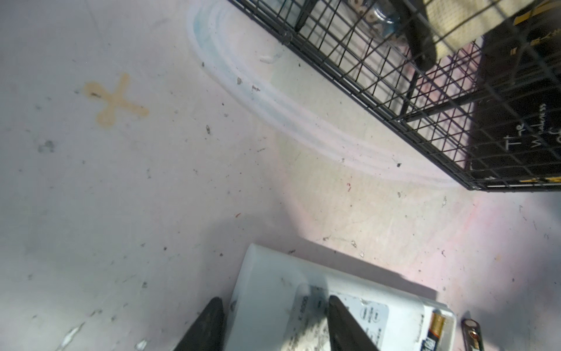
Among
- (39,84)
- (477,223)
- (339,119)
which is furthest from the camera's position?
(477,223)

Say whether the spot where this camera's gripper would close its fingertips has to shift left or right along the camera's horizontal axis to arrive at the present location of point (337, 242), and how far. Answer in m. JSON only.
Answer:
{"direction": "right", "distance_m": 0.040}

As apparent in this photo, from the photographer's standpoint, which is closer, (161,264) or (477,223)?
(161,264)

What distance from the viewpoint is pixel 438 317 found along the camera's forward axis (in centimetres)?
11.9

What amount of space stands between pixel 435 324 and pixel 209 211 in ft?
0.48

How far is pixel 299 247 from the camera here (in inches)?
4.44

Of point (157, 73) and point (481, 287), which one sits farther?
point (481, 287)

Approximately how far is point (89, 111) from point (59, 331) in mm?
85

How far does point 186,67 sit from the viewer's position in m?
0.10

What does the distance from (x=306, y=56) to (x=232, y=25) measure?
0.04 metres

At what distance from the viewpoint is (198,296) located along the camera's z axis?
0.10m

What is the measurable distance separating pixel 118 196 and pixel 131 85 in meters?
0.05

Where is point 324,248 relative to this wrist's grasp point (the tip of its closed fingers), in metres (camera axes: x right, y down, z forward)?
(0.032, -0.019, 0.024)

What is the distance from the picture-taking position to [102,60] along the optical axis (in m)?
0.09

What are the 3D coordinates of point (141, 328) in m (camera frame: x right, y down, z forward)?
(-0.059, 0.057, 0.088)

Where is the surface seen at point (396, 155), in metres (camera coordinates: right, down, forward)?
(0.086, -0.024, 0.138)

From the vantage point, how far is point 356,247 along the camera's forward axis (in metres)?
0.13

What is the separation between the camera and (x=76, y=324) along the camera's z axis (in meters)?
0.08

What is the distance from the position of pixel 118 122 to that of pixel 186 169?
33 mm

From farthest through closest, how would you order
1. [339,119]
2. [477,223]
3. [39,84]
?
1. [477,223]
2. [339,119]
3. [39,84]

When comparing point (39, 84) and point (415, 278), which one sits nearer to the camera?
point (39, 84)

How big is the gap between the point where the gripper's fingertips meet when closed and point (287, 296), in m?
0.01

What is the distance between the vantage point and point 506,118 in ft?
0.46

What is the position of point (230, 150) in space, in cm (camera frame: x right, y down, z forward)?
(-2.2, -2.0, 10.1)

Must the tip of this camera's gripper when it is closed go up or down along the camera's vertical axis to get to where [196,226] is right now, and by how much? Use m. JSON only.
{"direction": "up", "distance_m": 0.035}

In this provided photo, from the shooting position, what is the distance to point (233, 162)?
10.2 centimetres

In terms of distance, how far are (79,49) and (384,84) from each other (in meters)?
0.16
